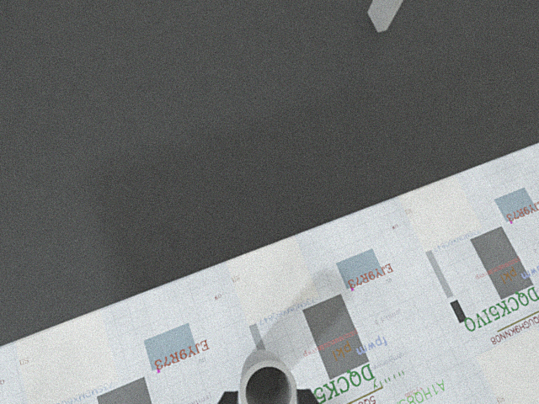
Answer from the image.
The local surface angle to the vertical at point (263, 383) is 90°.
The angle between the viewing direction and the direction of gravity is 16°.
